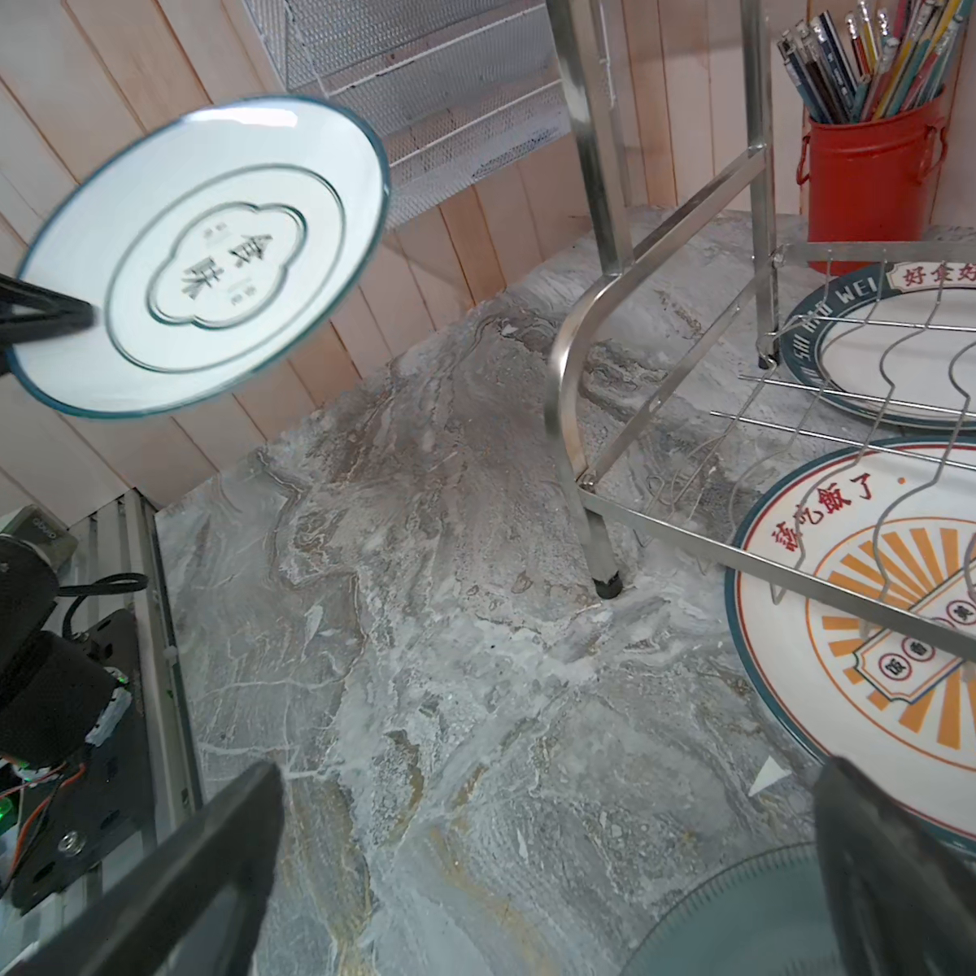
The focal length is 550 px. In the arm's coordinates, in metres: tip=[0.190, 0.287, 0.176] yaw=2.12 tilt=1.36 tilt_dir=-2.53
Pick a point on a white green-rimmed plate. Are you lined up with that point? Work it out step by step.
White green-rimmed plate: at (836, 354)
Spot straight below the gripper: below the picture
Offset right in the picture ≈ 0.183 m
Offset up in the picture ≈ 0.320 m
Picture right, in the arm's axes = (cos(yaw), sin(yaw)) = (cos(2.12), sin(2.12)) = (-0.522, 0.853)
Picture up, in the arm's axes = (-sin(yaw), cos(yaw)) = (-0.853, -0.522)
Move = offset right × picture right + offset up × picture up = 0.183 × (-0.522, 0.853) + 0.320 × (-0.853, -0.522) = (-0.368, -0.011) m
New position = tip + move = (0.190, 0.287) + (-0.368, -0.011) = (-0.178, 0.276) m
Length of the move = √((-0.368)² + (-0.011)²) = 0.368 m
Lined up (within 0.02 m)? 0.368 ≥ 0.02, so no
